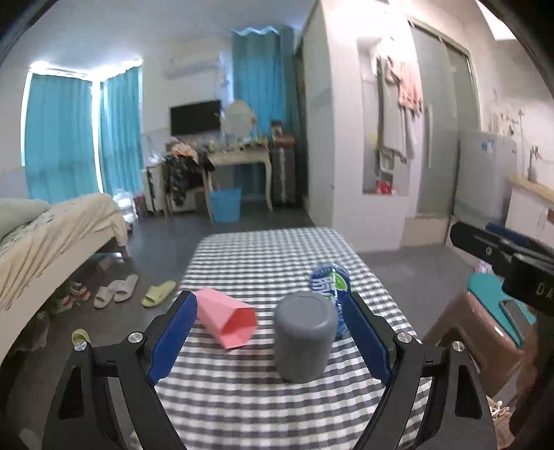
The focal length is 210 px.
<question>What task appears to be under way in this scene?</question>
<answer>The open gripper appears to be approaching the objects on the tabletop, possibly to pick one up.</answer>
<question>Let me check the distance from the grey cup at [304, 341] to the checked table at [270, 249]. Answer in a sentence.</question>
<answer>The distance from the grey cup at [304, 341] to the checked table at [270, 249] is 14.1 in.</answer>
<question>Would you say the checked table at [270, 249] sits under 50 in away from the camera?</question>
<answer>Yes</answer>
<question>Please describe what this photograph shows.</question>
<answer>Black gripper fingers face a checked tabletop bearing a grey rounded object, a pink hollow object and a blue patterned cylinder, in a room with a bed and turquoise curtains.</answer>
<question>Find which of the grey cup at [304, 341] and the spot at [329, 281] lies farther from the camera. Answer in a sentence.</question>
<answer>When the grey cup at [304, 341] and the spot at [329, 281] are compared by camera distance, the farther is the spot at [329, 281].</answer>
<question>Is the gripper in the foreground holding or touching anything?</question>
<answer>The gripper does not appear to be holding or touching anything.</answer>
